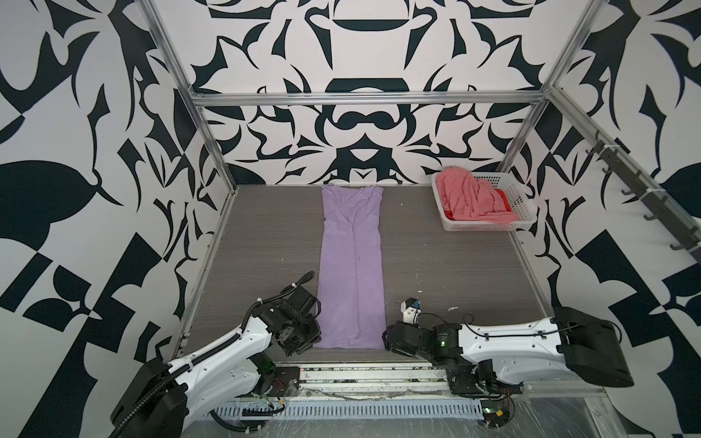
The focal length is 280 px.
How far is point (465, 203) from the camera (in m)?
1.077
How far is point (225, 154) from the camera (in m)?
1.148
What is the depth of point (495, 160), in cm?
117.9
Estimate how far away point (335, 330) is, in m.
0.838
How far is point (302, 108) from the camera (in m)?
1.005
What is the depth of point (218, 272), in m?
1.020
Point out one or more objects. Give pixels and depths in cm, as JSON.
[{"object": "red t-shirt", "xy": [507, 204], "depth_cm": 109.3}, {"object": "small electronics board", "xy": [493, 411], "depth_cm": 71.9}, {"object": "aluminium frame", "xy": [539, 96], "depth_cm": 94.6}, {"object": "white plastic laundry basket", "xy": [519, 203], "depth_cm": 107.7}]
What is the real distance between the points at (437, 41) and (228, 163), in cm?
92.0
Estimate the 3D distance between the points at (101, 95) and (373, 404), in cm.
99.5
